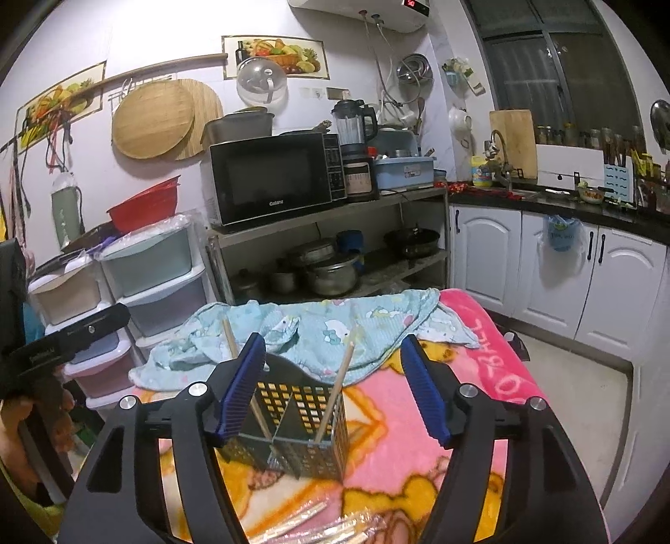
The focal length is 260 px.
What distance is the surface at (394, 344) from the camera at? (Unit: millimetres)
478 mm
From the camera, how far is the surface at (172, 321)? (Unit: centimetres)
74.5 cm
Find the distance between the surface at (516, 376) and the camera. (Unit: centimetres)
32.0 cm
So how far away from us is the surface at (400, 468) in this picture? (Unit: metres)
0.250 m
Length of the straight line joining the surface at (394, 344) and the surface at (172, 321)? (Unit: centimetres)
72.0 cm
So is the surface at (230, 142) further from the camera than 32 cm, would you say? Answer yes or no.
Yes
